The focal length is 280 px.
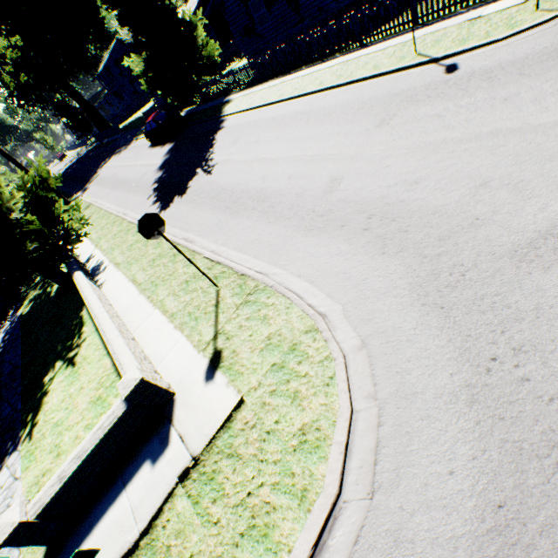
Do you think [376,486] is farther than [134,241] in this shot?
No

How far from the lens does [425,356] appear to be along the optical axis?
3744 millimetres

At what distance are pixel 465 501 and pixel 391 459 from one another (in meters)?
0.72

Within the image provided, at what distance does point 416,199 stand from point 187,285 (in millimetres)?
5799

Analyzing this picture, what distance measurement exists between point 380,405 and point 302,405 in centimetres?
109

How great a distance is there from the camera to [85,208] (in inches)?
813

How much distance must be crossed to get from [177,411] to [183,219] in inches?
298

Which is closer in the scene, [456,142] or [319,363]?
[319,363]

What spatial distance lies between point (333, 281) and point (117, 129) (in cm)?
5152

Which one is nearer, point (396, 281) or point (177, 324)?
point (396, 281)

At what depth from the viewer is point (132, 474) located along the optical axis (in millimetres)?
4723

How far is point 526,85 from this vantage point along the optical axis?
601 centimetres

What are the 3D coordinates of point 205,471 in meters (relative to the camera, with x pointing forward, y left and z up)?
(4.15, 1.10, -2.86)

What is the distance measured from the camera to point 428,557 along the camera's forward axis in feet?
8.75

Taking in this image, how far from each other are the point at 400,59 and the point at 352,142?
456 cm

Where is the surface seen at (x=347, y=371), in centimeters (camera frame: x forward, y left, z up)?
(411, -101, -137)

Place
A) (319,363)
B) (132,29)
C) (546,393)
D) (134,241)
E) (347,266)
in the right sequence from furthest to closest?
(132,29)
(134,241)
(347,266)
(319,363)
(546,393)

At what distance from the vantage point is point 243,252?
7.39 metres

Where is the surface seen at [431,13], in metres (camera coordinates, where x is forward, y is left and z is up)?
(10.57, -5.76, 10.06)

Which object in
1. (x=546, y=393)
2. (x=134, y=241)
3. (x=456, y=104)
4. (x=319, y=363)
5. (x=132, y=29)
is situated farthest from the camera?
(x=132, y=29)

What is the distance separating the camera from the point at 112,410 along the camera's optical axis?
4.80 m

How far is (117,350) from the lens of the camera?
231 inches

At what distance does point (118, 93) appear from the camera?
60.9 meters
